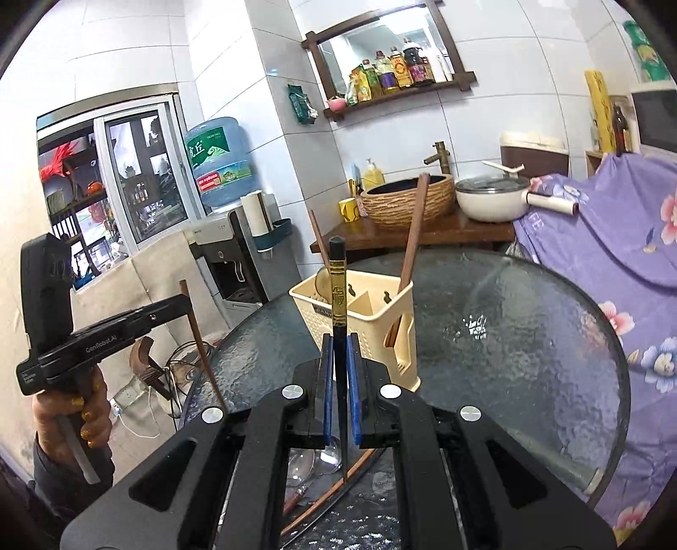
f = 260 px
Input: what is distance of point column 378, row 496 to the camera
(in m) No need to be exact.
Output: 0.19 m
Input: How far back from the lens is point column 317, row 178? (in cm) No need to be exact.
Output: 116 cm
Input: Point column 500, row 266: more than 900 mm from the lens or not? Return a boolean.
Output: false
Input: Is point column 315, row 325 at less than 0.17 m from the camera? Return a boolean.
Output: false
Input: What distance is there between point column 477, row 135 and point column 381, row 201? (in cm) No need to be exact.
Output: 61 cm
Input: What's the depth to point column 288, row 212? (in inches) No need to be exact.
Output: 45 in
